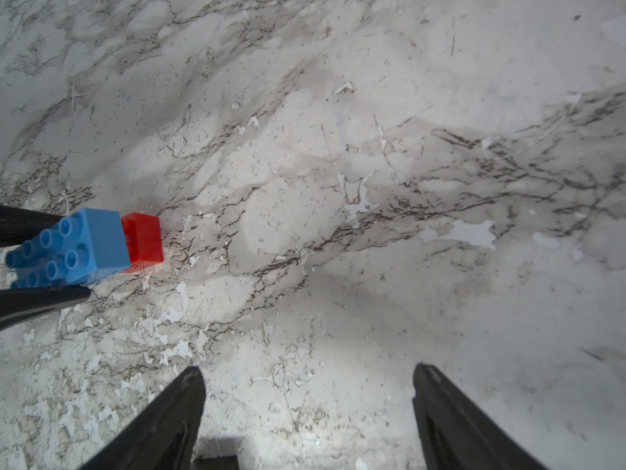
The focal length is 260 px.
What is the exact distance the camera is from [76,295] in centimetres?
13.8

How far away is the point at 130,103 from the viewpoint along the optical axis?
0.688 ft

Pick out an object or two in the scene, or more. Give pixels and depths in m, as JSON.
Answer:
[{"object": "red brick", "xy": [144, 240], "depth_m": 0.169}]

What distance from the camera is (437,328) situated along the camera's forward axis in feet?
0.431

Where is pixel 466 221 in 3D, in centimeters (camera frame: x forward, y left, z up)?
(13.3, -7.6, 0.6)

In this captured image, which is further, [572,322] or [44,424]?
[44,424]

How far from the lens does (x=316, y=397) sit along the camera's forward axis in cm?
14.3

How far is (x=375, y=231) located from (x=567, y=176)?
0.088 metres

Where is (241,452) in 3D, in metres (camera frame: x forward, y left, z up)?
(0.151, 0.042, -0.117)

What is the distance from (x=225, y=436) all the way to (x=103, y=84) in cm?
27.7

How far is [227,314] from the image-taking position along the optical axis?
0.163m

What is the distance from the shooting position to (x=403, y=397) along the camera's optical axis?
0.433 ft

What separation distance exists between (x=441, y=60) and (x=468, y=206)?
0.077 metres

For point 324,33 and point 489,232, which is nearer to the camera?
point 489,232

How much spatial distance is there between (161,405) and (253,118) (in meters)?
0.156

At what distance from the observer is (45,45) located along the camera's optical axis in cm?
25.6

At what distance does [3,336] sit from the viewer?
22.2 centimetres

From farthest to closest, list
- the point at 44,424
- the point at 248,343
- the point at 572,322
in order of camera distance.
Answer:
the point at 44,424 → the point at 248,343 → the point at 572,322
